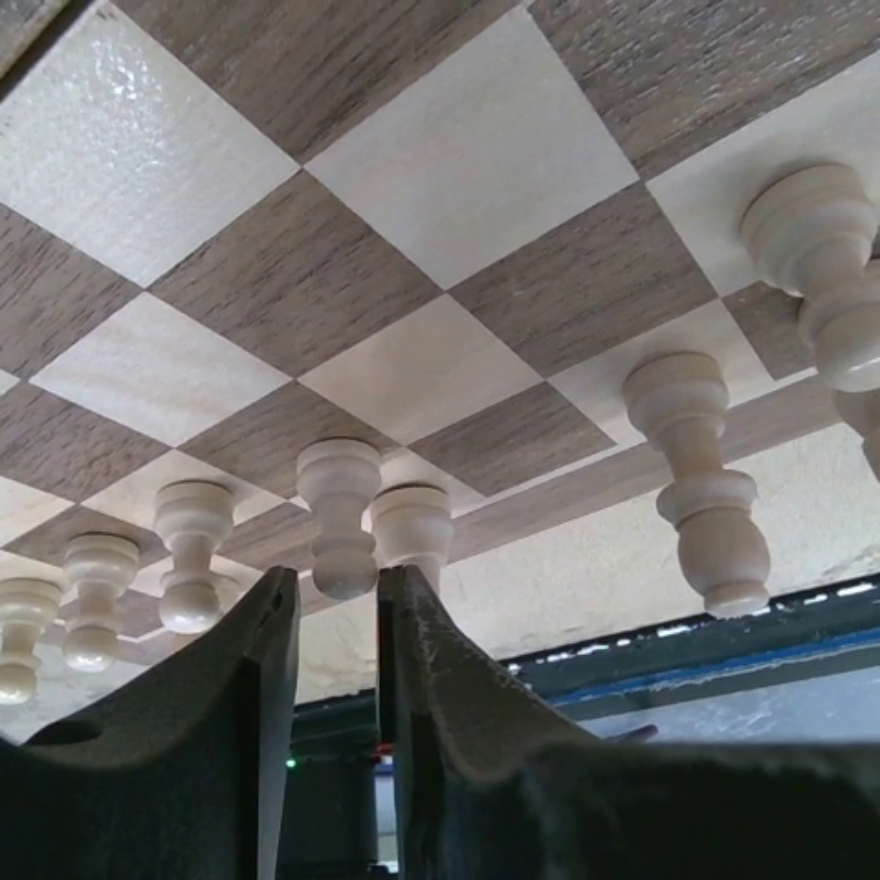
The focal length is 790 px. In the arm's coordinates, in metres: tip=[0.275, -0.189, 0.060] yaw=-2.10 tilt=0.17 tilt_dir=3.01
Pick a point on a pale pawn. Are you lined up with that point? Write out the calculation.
Pale pawn: at (809, 224)
Spot straight below the gripper: (350, 581)
Offset right in the picture ≈ 0.060 m
Offset up in the picture ≈ 0.071 m
Picture right, in the arm's axes = (cos(yaw), sin(yaw)) = (cos(-2.10), sin(-2.10)) = (-0.505, -0.863)
Picture up, in the arm's axes = (-sin(yaw), cos(yaw)) = (0.863, -0.505)
Move = offset right · picture right + offset up · picture up = 0.060 · (-0.505, -0.863) + 0.071 · (0.863, -0.505) = (0.031, -0.088) m
Target = tip + move = (0.275, -0.189) + (0.031, -0.088) = (0.306, -0.277) m
Length of the move = √(0.031² + (-0.088)²) = 0.093 m
Lined up (within 0.02 m)? 0.093 ≥ 0.02, so no
